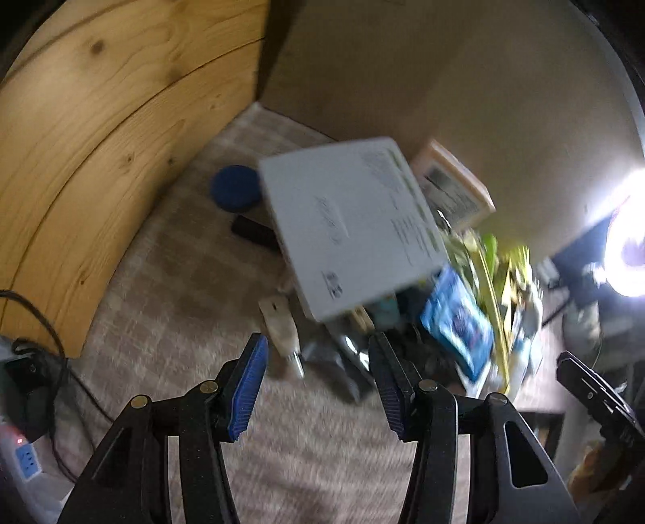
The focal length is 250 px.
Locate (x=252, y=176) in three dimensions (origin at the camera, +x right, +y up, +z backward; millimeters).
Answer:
(-63, 95, -222)

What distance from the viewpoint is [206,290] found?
18.6 cm

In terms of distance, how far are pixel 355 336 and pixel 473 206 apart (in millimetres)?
204

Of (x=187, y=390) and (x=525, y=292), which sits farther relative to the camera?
(x=525, y=292)

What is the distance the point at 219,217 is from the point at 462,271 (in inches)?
9.27

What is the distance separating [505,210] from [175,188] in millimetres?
429

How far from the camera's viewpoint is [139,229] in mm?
176

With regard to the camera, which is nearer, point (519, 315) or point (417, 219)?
point (417, 219)

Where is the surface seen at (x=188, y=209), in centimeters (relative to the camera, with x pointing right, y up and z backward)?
(-11.7, 5.9, -19.8)

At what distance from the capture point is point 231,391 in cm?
7.3

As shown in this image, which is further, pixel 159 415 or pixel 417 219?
pixel 417 219

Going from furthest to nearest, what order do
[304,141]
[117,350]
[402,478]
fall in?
[304,141]
[402,478]
[117,350]

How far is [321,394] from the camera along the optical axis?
193 mm

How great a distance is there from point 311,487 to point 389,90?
1.278 ft

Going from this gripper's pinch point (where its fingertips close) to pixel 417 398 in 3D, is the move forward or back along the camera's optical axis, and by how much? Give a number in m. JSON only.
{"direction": "back", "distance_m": 0.060}

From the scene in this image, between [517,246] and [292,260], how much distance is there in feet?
1.325

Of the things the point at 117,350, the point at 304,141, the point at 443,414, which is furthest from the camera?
the point at 304,141

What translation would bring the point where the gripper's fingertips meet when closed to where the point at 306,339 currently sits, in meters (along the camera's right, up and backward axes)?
(-0.008, -0.018, -0.063)

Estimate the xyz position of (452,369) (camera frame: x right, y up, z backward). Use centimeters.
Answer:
(13.1, -9.1, -20.1)

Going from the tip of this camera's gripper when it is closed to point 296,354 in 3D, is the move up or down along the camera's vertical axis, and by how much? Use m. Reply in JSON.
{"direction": "down", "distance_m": 0.029}

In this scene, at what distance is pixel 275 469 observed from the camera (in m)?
0.158

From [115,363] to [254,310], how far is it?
5.12 inches

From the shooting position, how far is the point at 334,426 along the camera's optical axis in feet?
0.618

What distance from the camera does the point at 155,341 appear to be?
158mm

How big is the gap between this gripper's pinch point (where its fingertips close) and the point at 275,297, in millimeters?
79

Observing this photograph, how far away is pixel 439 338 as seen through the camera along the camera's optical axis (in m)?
0.189

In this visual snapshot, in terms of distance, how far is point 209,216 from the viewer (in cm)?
20.4
